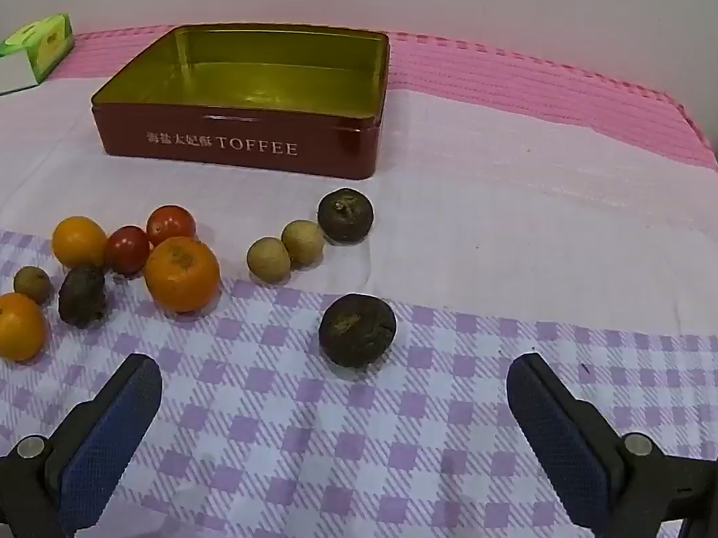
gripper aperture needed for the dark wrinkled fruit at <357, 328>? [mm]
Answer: 35 mm.
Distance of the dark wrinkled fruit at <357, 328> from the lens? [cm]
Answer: 18.7 cm.
